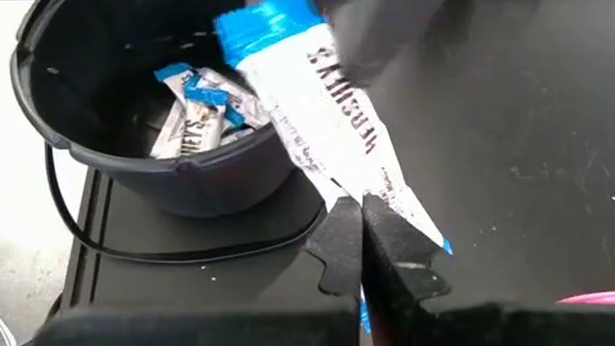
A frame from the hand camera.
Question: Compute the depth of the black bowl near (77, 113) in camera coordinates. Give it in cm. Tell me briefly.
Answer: The camera sees the black bowl near (77, 113) at a depth of 27.0 centimetres.

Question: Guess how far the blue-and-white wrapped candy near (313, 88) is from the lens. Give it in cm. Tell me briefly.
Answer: From the lens, the blue-and-white wrapped candy near (313, 88) is about 10.4 centimetres away.

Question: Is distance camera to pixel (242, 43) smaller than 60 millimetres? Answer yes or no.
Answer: No.

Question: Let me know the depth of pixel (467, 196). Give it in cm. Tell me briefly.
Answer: The camera is separated from pixel (467, 196) by 34.0 centimetres.

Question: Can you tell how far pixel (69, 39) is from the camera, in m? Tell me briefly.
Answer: In this image, the depth of pixel (69, 39) is roughly 0.264 metres.

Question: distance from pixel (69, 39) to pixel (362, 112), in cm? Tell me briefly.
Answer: The direct distance between pixel (69, 39) and pixel (362, 112) works out to 23.5 centimetres.

